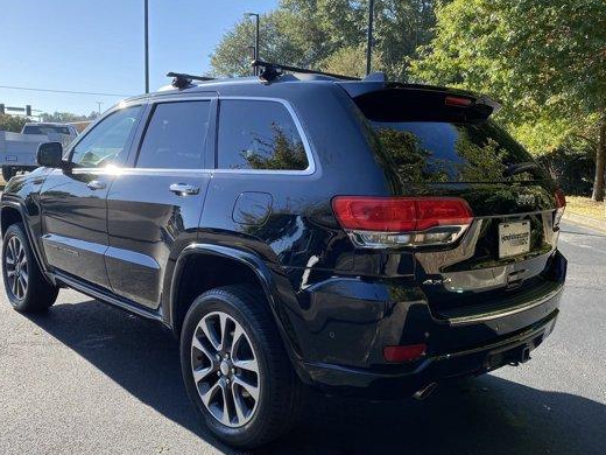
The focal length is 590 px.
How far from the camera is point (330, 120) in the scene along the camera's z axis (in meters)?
2.74

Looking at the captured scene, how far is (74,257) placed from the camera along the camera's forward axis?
4.30 meters

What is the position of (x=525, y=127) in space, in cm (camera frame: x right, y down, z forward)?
(714, -320, 1919)

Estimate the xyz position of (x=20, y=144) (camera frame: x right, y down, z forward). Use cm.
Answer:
(-935, -275, 1934)

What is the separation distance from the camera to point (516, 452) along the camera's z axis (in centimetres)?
309

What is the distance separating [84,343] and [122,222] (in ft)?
4.33

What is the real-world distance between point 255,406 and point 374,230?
1096 mm

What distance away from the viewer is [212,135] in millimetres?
3331

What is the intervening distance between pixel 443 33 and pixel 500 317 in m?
16.1

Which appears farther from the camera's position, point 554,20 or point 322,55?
point 322,55

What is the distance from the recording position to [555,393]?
3.83 meters

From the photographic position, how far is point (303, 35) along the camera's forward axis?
4931 cm

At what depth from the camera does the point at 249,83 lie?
325 centimetres

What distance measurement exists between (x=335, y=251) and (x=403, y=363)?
0.55 metres

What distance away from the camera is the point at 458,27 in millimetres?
16022

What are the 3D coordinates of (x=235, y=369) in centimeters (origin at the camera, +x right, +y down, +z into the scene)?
(-35, 73, 302)

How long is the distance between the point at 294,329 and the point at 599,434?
1.94m

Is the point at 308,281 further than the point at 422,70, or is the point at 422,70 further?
the point at 422,70

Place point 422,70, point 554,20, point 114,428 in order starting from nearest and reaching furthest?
point 114,428
point 554,20
point 422,70

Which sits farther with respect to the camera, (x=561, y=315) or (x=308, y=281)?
(x=561, y=315)

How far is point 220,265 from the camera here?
3191 millimetres

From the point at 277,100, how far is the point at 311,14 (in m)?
48.6

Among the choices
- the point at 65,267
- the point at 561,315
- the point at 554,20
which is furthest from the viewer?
the point at 554,20
